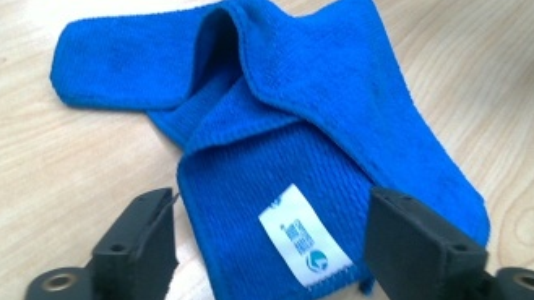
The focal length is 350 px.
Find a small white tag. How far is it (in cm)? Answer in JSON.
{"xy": [315, 258], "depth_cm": 12.9}
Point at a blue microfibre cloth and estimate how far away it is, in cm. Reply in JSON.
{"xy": [270, 90], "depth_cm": 13.9}
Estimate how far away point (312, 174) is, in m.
0.132
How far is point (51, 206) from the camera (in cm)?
16.0
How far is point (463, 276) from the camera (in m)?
0.069
